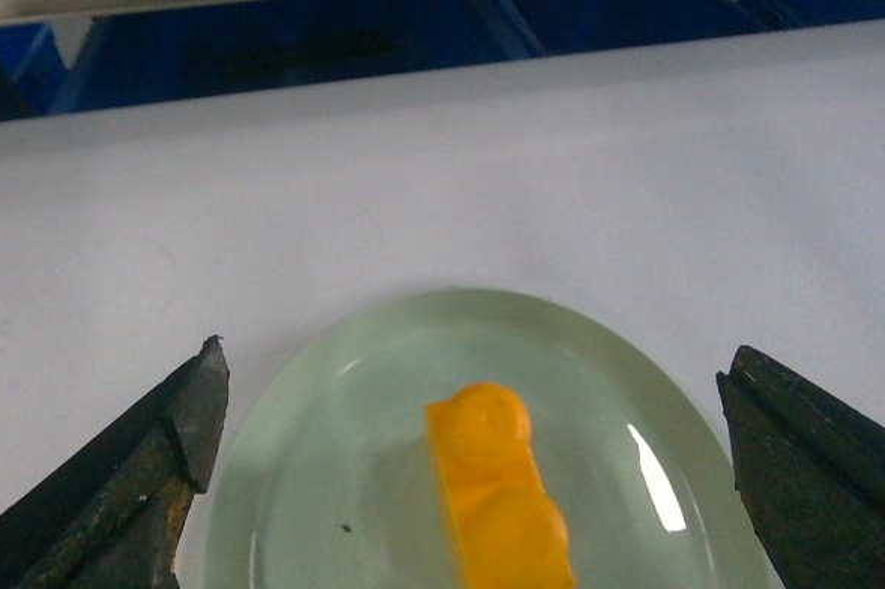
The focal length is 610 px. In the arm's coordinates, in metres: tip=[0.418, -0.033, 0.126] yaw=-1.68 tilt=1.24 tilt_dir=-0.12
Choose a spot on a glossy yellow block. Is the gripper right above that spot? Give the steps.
Glossy yellow block: pixel (505, 529)
Where the gripper would land: (452, 527)
Offset right in the picture ≈ 0.014 m
Offset up in the picture ≈ -0.001 m
Picture right, in the arm's axes = (cos(yaw), sin(yaw)) = (cos(-1.68), sin(-1.68)) = (-0.109, -0.994)
Picture up, in the arm's axes = (-sin(yaw), cos(yaw)) = (0.994, -0.109)
Move = offset right · picture right + offset up · picture up = 0.014 · (-0.109, -0.994) + (-0.001) · (0.994, -0.109) = (-0.003, -0.014) m
New position = tip + move = (0.418, -0.033) + (-0.003, -0.014) = (0.415, -0.047) m
Distance to move = √((-0.003)² + (-0.014)²) = 0.014 m
Lined up (within 0.02 m)? 0.014 < 0.02, so yes
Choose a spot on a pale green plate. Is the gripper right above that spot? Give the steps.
Pale green plate: pixel (325, 505)
Where the gripper would land: (452, 527)
Offset right in the picture ≈ -0.043 m
Offset up in the picture ≈ 0.021 m
Picture right, in the arm's axes = (cos(yaw), sin(yaw)) = (cos(-1.68), sin(-1.68)) = (-0.109, -0.994)
Picture up, in the arm's axes = (-sin(yaw), cos(yaw)) = (0.994, -0.109)
Move = offset right · picture right + offset up · picture up = -0.043 · (-0.109, -0.994) + 0.021 · (0.994, -0.109) = (0.026, 0.040) m
New position = tip + move = (0.418, -0.033) + (0.026, 0.040) = (0.444, 0.007) m
Distance to move = √(0.026² + 0.040²) = 0.048 m
Lined up (within 0.02 m)? 0.048 ≥ 0.02, so no
